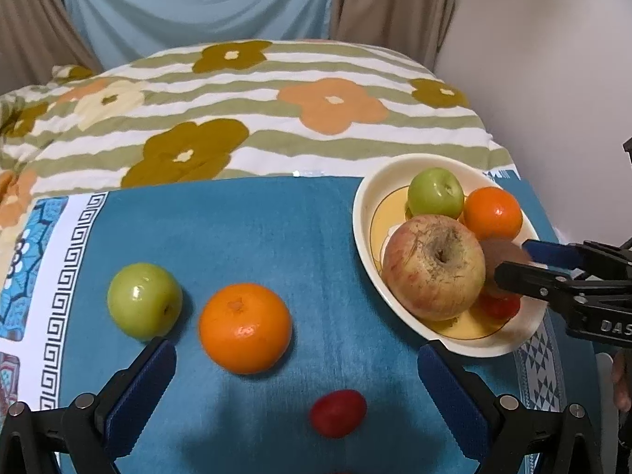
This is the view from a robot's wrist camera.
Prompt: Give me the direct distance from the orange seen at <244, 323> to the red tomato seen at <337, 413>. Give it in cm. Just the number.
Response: 7.6

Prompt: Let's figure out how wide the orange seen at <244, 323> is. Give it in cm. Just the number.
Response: 5.4

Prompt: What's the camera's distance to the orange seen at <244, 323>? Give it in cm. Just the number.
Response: 15.6

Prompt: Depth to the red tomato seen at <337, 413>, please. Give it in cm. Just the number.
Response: 14.8

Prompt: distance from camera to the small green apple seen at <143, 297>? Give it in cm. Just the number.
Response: 15.8

